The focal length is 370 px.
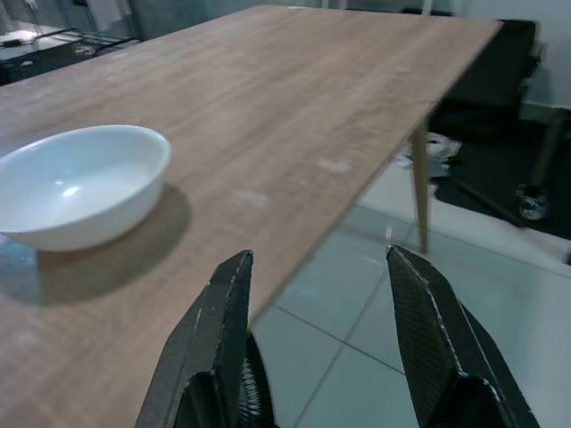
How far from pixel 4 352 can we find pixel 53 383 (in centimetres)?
4.8

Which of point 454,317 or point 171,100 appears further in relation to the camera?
point 171,100

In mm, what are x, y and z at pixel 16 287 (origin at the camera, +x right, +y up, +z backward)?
(-208, -57, -275)

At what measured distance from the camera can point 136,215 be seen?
31.8 centimetres

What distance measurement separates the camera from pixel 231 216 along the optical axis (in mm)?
329

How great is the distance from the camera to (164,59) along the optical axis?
0.752m

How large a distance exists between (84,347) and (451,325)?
24.0cm

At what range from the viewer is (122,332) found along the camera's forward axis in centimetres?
24.1

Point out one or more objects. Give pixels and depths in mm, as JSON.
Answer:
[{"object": "bowl", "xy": [81, 183], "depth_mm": 356}]

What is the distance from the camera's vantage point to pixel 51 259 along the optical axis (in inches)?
11.69

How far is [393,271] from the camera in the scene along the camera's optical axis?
103mm

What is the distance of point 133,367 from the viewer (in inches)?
8.70

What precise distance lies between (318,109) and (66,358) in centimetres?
40.3

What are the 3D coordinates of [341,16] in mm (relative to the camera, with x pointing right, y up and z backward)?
(136, 503, -920)

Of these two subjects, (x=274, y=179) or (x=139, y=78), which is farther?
(x=139, y=78)

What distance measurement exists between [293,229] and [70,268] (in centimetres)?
18.3

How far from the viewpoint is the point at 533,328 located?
872 mm
